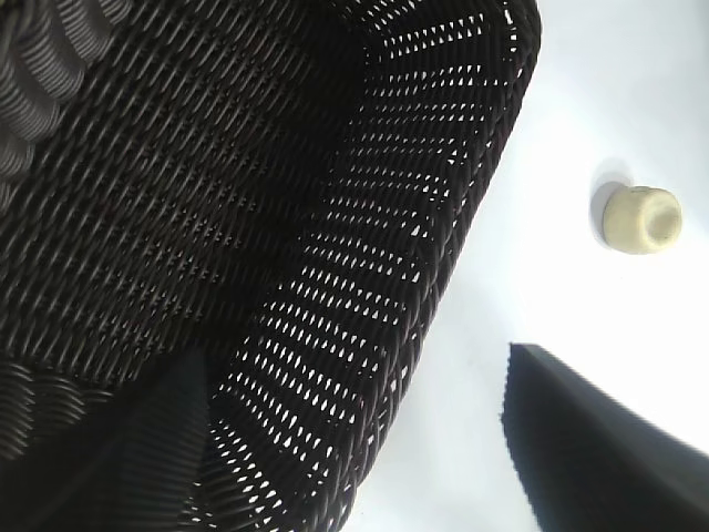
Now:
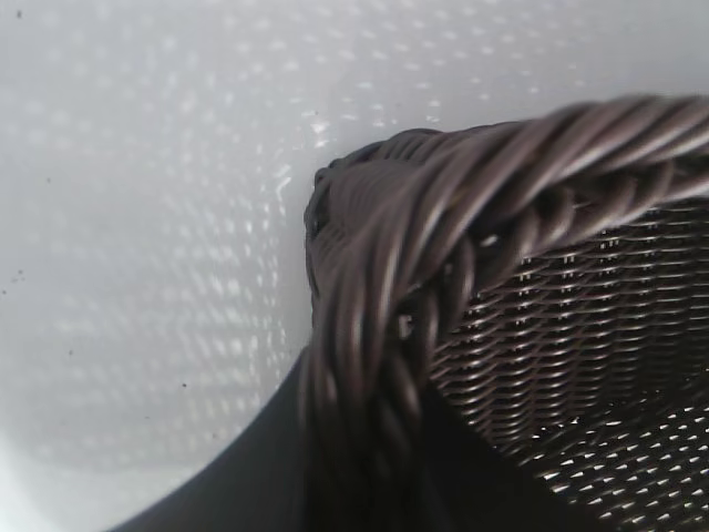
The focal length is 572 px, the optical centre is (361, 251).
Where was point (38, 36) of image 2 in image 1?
out of view
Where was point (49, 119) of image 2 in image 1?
out of view
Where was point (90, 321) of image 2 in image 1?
out of view
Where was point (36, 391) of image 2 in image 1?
out of view
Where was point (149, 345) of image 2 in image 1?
out of view
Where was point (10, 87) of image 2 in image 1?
out of view
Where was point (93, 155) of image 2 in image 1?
out of view
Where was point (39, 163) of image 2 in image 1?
out of view
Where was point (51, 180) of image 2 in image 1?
out of view
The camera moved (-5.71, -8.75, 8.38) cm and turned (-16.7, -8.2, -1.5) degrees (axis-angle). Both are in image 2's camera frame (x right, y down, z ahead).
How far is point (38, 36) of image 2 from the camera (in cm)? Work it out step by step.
Same point in image 1: out of view, so can't triangulate
Depth by eye ≈ 14.8 cm
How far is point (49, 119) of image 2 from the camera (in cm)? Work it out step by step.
Same point in image 1: out of view, so can't triangulate
Depth by eye ≈ 15.5 cm
